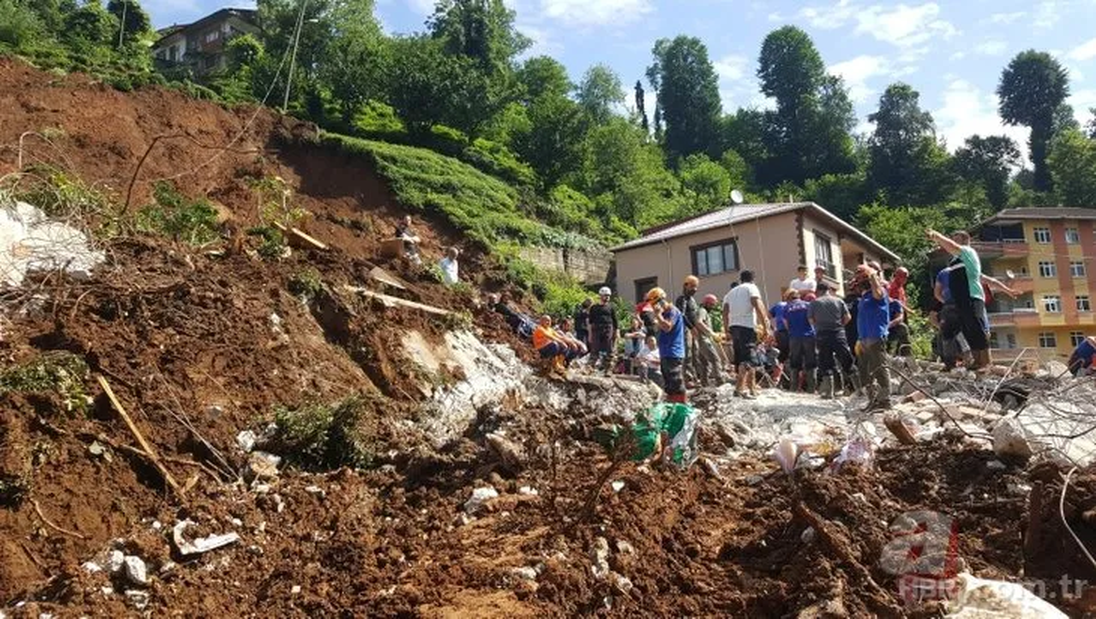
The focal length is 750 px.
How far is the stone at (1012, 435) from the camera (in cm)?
487.5
